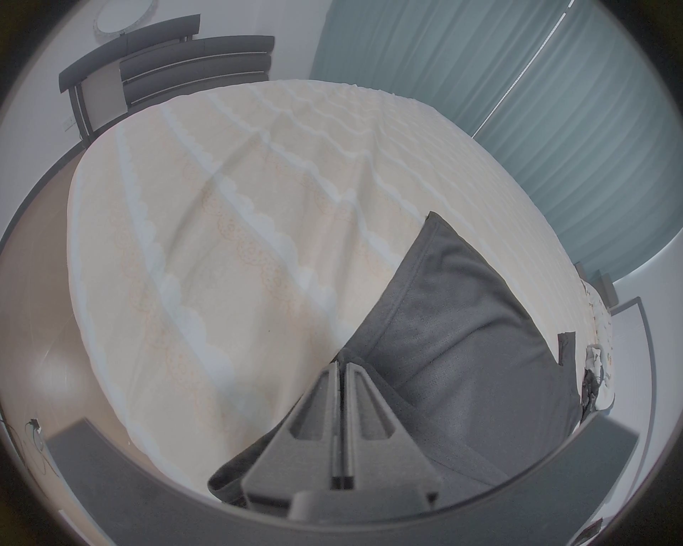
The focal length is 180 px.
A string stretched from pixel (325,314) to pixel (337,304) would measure 1.2 centimetres.
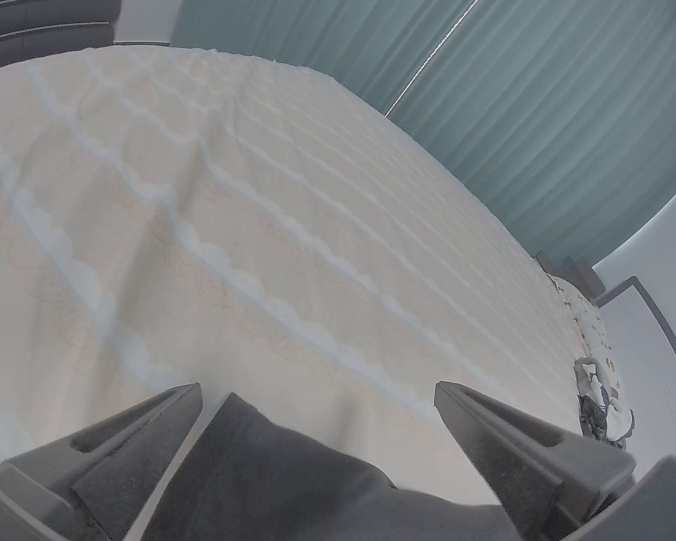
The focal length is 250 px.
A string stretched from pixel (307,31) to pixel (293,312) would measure 165.2 centimetres.
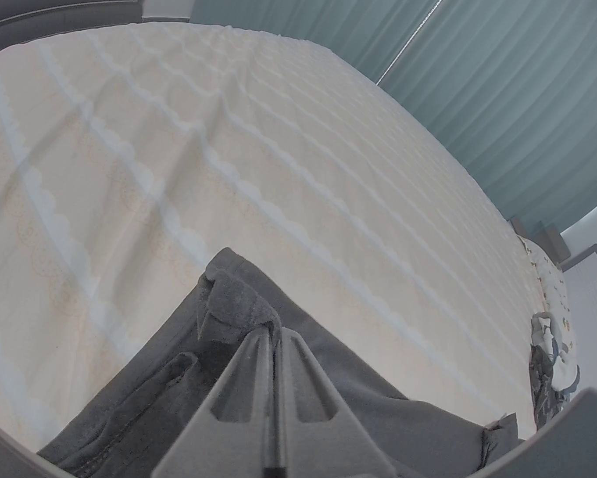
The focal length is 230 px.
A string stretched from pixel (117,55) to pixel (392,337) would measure 50.4 centimetres.
